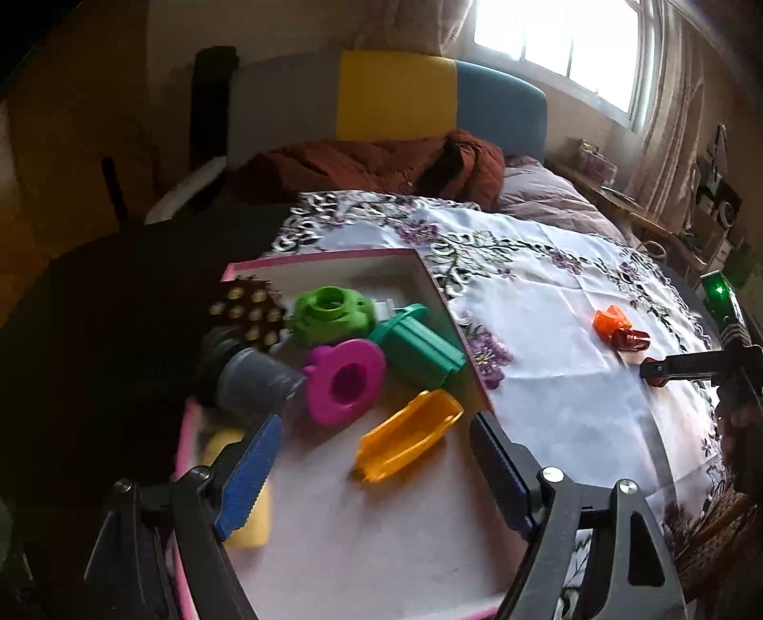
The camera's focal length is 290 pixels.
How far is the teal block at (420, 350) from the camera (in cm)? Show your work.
True size ≈ 5.8 cm
Opposite edges: (392, 316), (446, 382)
Apparent size = sqrt((446 - 392)^2 + (382 - 316)^2) = 85 px
Depth = focal length * true size / apparent size = 290 * 5.8 / 85 = 19.8 cm
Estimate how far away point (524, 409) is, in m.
0.20
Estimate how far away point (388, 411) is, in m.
0.20
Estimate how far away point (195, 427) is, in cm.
15.7
